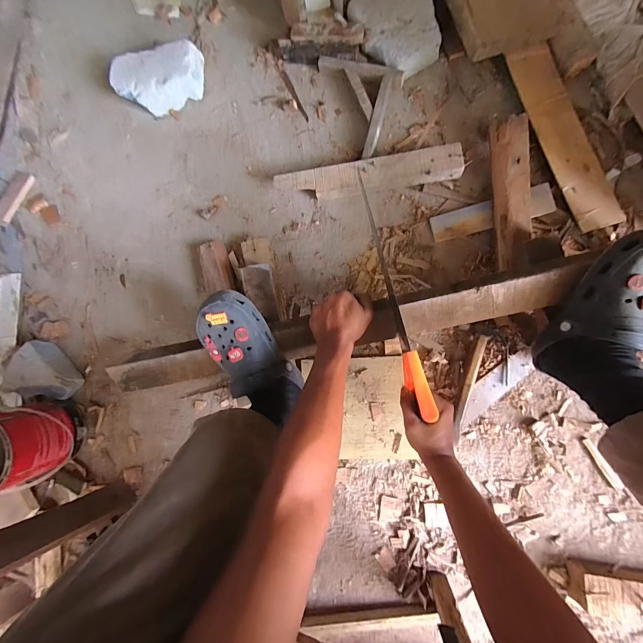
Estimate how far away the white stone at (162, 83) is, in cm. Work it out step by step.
Edge pixels: (108, 78), (204, 78)
Actual size ≈ 23.3 cm
Apparent size = 204 − 108 = 96 px
Focal length ≈ 300 px
Distance from the camera = focal length × actual size ÷ apparent size = 300 × 23.3 ÷ 96 = 72.8 cm
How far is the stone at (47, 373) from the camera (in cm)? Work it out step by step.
Edge pixels: (1, 379), (84, 379)
Actual size ≈ 18.6 cm
Apparent size = 84 − 1 = 83 px
Distance from the camera = focal length × actual size ÷ apparent size = 300 × 18.6 ÷ 83 = 67.2 cm
